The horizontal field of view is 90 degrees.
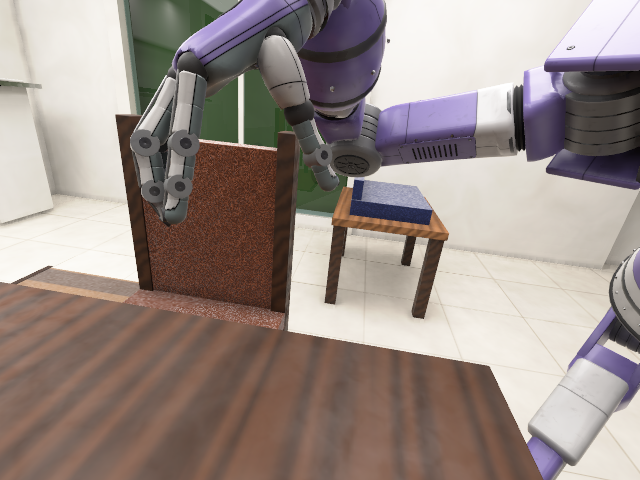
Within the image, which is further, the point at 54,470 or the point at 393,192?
the point at 393,192

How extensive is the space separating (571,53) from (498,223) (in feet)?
8.30

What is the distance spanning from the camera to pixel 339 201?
6.059 ft

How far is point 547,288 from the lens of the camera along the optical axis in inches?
85.51

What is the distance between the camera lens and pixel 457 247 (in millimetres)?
2673

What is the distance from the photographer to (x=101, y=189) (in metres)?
2.96

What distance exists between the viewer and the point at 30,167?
95.17 inches

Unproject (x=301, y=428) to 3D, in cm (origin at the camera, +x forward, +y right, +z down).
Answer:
(26.3, -1.5, 15.6)

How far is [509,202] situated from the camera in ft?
8.14

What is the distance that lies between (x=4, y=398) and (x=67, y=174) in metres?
3.48

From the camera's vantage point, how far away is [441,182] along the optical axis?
2500 millimetres

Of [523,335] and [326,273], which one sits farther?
[326,273]

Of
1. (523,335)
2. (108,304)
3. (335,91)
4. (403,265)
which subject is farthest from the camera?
(403,265)

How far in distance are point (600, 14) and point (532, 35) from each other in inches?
92.49

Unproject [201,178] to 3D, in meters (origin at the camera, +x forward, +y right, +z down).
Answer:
(0.754, -0.281, -0.146)

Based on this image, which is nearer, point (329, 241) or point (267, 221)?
point (267, 221)

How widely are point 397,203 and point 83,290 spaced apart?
1651 mm

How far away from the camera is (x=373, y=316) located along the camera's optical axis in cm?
168.3

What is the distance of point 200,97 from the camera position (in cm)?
18.8

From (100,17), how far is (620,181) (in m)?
3.30

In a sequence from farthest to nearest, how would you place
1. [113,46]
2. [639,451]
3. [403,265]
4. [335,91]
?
[113,46] > [403,265] > [639,451] > [335,91]

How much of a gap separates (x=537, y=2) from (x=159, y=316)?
277.3 cm

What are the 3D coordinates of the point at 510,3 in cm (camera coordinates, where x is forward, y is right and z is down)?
(203.8, 121.9, -151.4)
